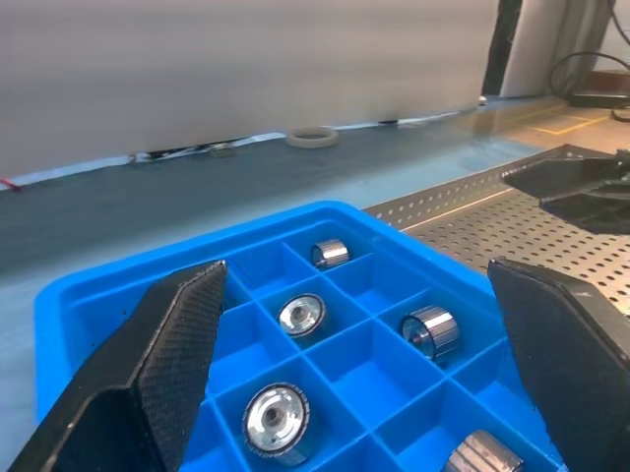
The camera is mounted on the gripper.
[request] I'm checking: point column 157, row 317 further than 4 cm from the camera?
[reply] Yes.
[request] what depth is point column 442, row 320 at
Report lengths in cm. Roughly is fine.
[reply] 24 cm.
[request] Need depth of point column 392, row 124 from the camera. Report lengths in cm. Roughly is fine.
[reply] 80 cm.
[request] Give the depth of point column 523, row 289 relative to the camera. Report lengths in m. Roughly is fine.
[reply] 0.09 m.
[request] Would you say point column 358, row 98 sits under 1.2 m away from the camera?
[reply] Yes.
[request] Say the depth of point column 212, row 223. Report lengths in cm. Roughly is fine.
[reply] 43 cm.
